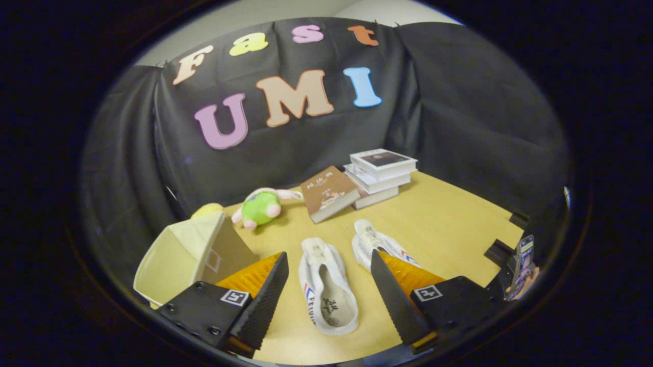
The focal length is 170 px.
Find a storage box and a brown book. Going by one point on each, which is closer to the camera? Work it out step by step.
Storage box: at (207, 237), depth ≈ 21.8 cm
Brown book: at (329, 190), depth ≈ 57.0 cm
Compare the depths: 21.8 < 57.0
Closer: storage box
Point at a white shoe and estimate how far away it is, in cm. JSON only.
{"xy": [368, 240], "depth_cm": 30.1}
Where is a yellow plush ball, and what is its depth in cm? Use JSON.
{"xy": [211, 208], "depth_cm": 49.8}
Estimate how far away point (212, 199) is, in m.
0.838
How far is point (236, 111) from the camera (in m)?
0.691
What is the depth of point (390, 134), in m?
0.960
